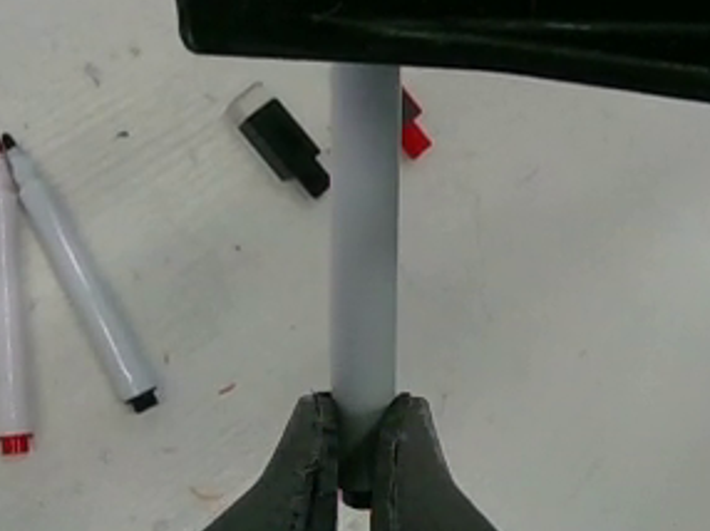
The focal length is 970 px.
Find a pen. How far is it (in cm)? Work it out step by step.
Location: (115, 346)
Edges: (7, 135), (147, 407)
Apparent size = √((147 - 7)² + (407 - 135)²) = 306 px
Real size ≈ 8.7 cm
Depth = focal length × real size / apparent size = 970 × 8.7 / 306 = 27.6 cm
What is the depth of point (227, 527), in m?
0.09
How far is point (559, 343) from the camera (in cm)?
34.5
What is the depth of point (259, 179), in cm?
30.8
